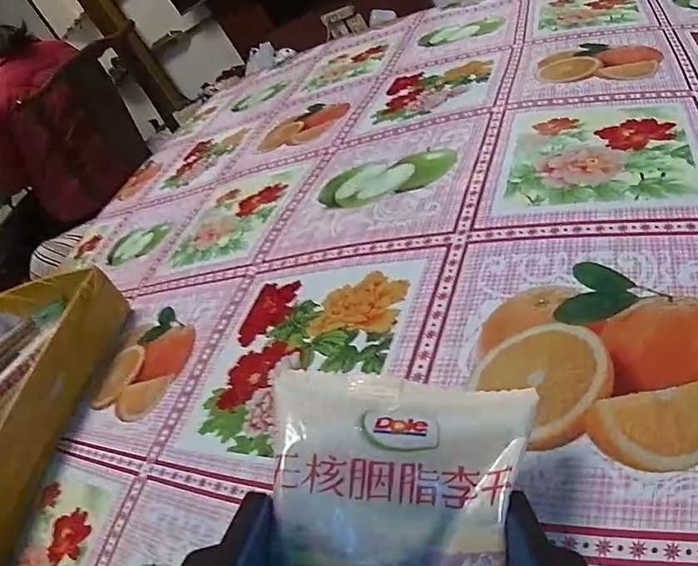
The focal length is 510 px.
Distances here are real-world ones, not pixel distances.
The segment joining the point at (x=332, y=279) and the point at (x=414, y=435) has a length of 13.4 cm.
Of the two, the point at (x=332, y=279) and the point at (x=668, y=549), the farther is the point at (x=332, y=279).
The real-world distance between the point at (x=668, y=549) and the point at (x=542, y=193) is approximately 15.9 cm.
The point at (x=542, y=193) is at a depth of 21.4 cm.
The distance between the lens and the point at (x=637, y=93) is 24.6 cm.
